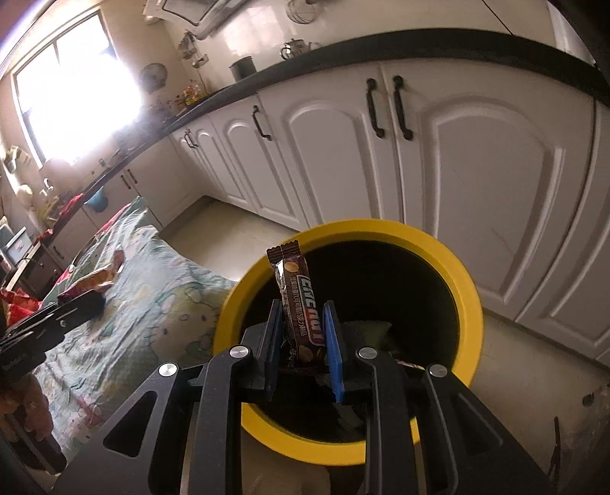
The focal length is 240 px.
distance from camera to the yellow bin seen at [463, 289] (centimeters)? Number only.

18.0

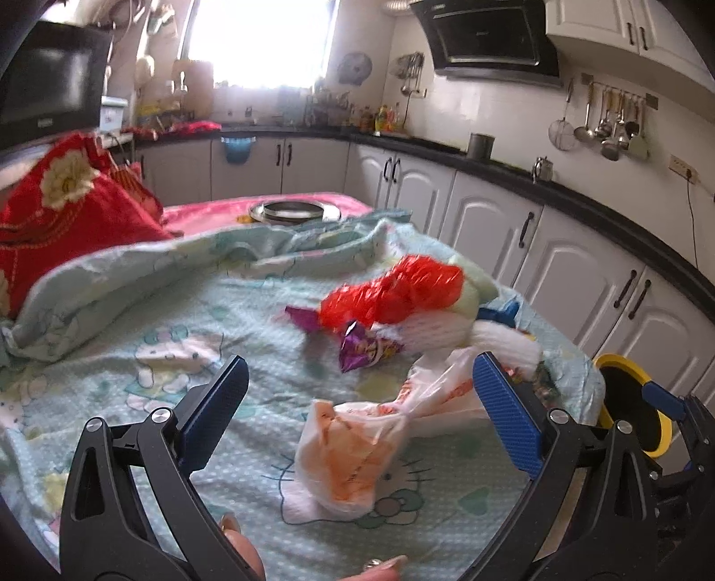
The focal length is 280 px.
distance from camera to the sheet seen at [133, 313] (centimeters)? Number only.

24.5

